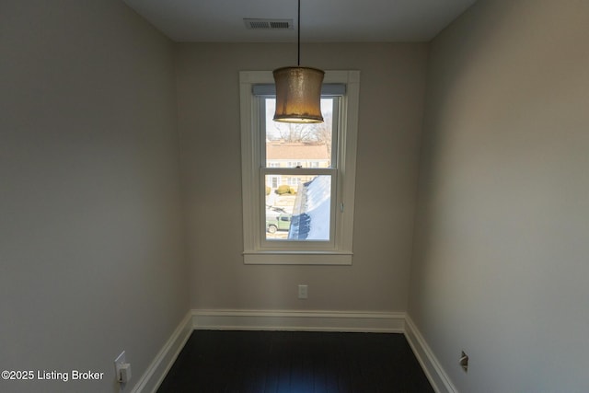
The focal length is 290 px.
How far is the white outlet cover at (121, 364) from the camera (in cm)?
150.6
